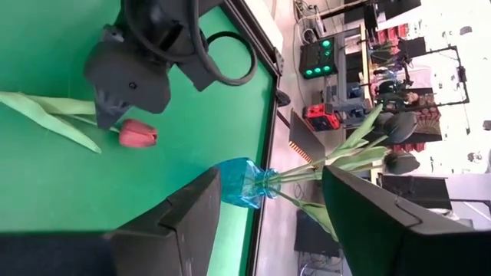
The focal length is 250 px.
How far forward of the tool tip is the red tulip at [139, 133], along the tool axis (cm)? Roughly is fine. Answer: ~19 cm.
How far forward of the tool tip is the leaf at [16, 100], along the tool axis (cm)? Roughly is fine. Answer: ~13 cm.
Relative to my gripper, is the red tulip at [139, 133] on the left or the right? Answer: Left.
Compute the lateral displacement of the leaf at [16, 100] from the center of the fingertips. (Unit: cm) Roughly is fine. Answer: 22 cm left.
